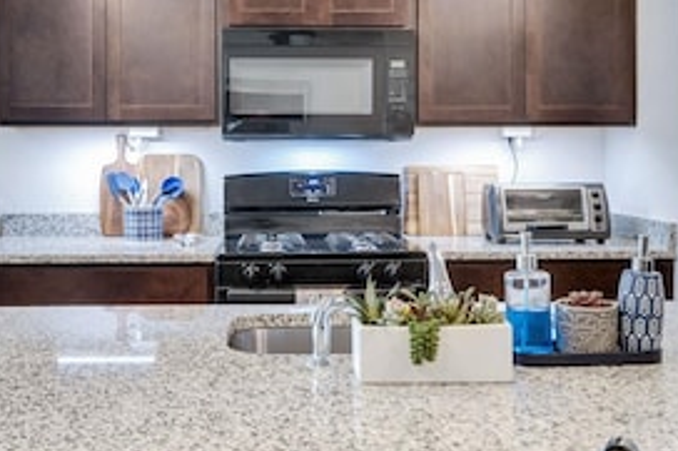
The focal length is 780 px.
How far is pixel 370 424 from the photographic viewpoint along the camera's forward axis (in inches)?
45.1

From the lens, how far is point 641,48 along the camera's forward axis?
10.6 ft

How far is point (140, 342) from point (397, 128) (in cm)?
184

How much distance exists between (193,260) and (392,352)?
1.71 metres

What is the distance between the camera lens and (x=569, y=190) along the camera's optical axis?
3.25 metres

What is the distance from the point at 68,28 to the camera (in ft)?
10.0

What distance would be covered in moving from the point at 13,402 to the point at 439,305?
71 centimetres

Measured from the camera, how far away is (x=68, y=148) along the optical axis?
3.42 m

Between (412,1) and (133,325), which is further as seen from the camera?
(412,1)

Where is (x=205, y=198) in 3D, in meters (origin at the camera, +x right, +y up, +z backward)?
(-0.61, 0.13, -3.50)

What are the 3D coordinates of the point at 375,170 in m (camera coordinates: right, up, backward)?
(0.16, 0.26, -3.55)

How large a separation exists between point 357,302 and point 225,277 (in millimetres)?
1575

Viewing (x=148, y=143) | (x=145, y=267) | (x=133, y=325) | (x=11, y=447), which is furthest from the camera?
(x=148, y=143)

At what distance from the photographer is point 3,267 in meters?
2.88

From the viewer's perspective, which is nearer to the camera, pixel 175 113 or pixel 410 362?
pixel 410 362

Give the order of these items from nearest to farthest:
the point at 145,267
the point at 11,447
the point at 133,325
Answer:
the point at 11,447, the point at 133,325, the point at 145,267

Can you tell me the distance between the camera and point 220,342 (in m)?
1.60

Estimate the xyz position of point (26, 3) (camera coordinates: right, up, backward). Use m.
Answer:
(-1.28, 0.90, -3.03)

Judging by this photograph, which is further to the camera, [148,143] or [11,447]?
[148,143]

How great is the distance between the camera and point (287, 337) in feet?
5.85

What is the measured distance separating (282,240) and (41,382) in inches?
75.6

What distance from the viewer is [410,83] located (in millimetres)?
3176

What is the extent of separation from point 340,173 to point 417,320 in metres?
2.15
